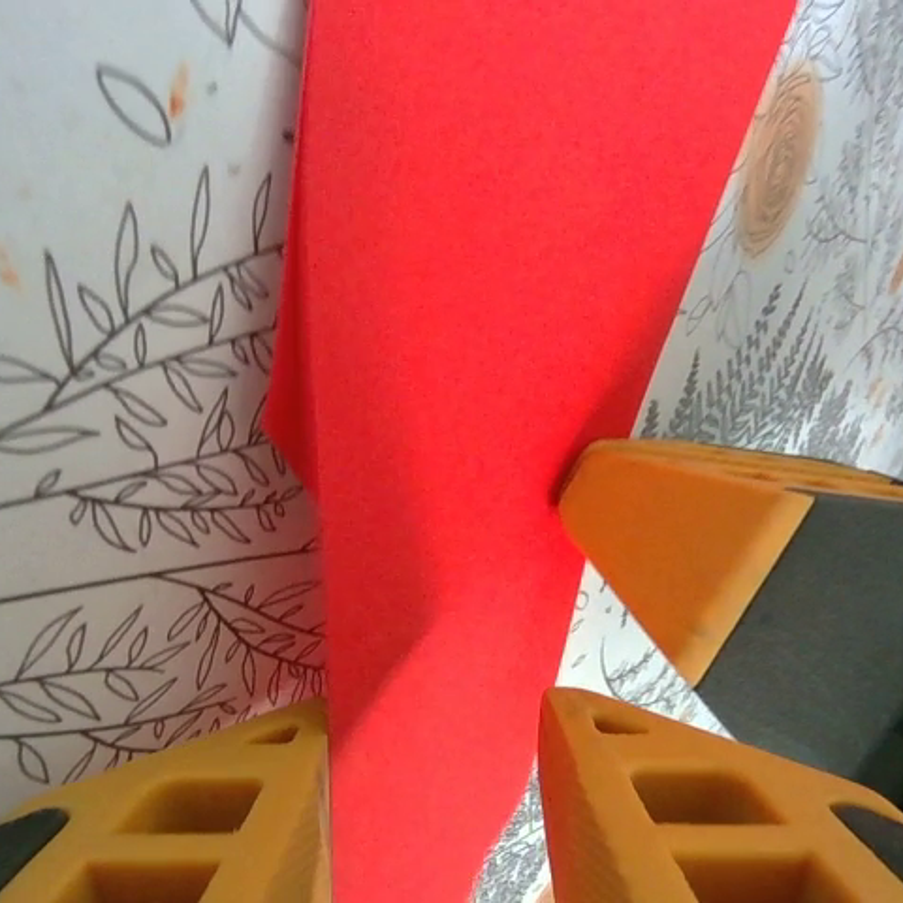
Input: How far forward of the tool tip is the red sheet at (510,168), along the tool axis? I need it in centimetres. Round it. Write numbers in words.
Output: Three centimetres.
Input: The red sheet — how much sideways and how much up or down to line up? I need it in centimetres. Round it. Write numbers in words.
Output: Right by one centimetre, then up by six centimetres.
